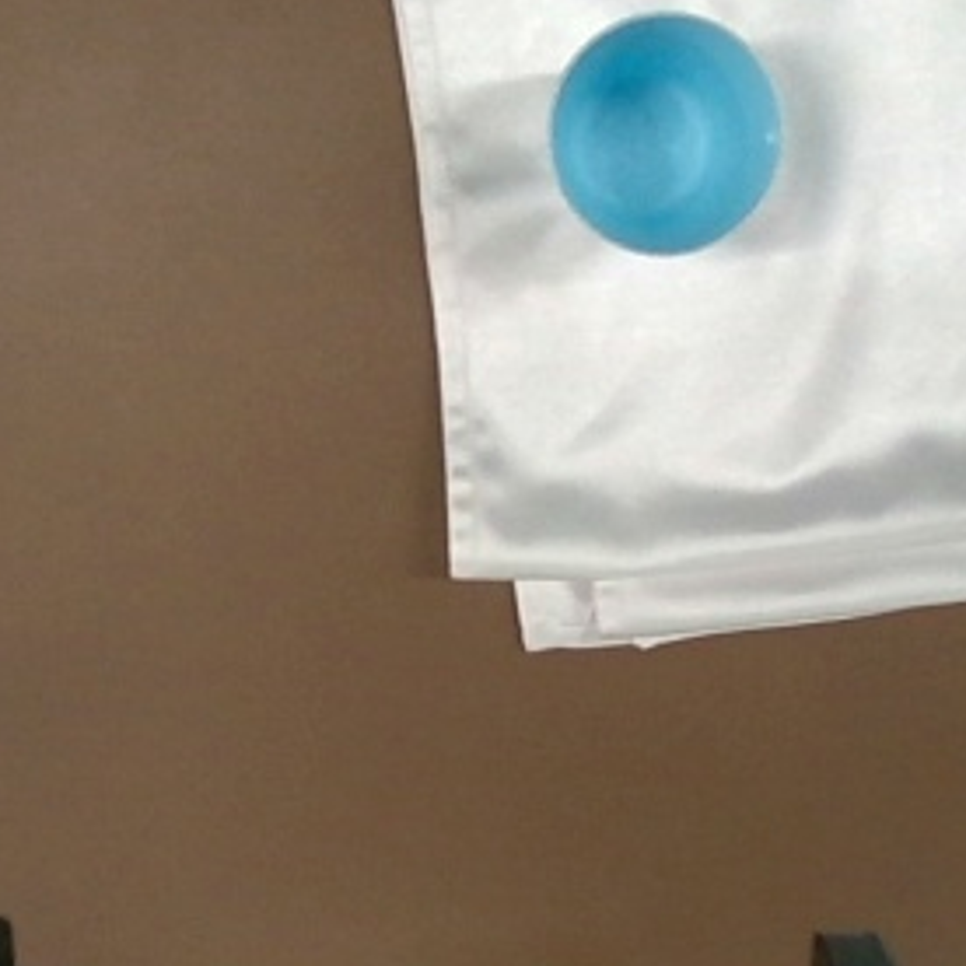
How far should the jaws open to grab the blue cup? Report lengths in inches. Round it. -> 3
